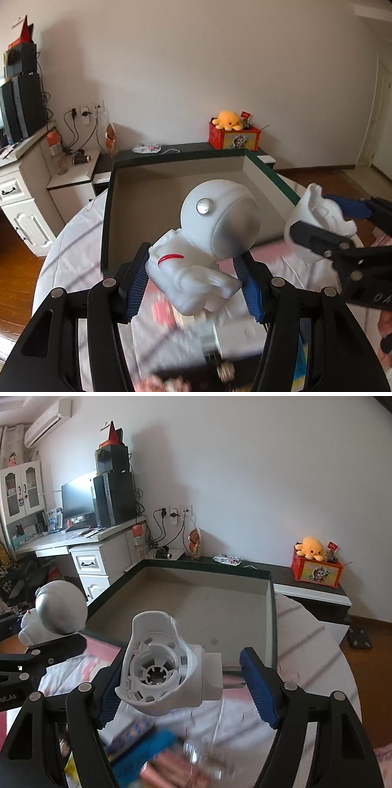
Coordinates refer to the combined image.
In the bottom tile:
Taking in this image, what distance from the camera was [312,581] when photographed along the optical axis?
3.279 feet

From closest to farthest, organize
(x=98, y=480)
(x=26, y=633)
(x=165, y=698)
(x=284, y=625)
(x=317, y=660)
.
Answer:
(x=165, y=698) → (x=26, y=633) → (x=317, y=660) → (x=284, y=625) → (x=98, y=480)

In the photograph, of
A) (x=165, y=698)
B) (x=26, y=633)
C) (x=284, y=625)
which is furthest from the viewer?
(x=284, y=625)

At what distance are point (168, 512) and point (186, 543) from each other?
264 millimetres

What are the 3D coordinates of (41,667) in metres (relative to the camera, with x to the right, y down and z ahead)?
(-0.097, 0.046, 0.079)

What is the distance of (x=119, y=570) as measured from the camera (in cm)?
111.6

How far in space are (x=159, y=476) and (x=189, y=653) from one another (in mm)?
1370

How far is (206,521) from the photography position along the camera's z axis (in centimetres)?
122.0

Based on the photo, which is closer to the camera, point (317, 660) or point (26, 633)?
point (26, 633)

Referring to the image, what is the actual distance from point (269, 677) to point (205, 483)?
4.136 ft

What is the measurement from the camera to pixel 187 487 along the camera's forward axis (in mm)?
1126

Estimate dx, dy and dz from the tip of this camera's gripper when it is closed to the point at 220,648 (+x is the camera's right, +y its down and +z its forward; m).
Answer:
(0.041, 0.036, 0.126)

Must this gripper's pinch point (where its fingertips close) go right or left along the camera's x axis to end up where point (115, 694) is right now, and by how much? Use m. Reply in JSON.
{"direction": "left", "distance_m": 0.031}

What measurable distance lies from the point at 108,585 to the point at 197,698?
111.4cm

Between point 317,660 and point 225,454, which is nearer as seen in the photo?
point 317,660

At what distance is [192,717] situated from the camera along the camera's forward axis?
6.72 inches

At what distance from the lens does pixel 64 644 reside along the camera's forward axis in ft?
0.34

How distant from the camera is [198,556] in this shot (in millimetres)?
1312

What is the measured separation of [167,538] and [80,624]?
4.308 feet

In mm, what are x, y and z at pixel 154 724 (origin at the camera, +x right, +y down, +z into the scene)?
(-41, 135, 152)

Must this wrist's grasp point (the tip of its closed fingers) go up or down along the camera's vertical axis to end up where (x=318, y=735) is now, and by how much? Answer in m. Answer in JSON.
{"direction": "down", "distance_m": 0.019}

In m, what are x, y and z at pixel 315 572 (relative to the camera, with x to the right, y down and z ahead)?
(0.733, -0.128, 0.967)

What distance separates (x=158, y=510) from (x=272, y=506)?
79.5cm

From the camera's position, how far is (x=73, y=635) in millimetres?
115

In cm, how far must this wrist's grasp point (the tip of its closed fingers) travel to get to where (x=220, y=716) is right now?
10.8

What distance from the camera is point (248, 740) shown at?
0.14 metres
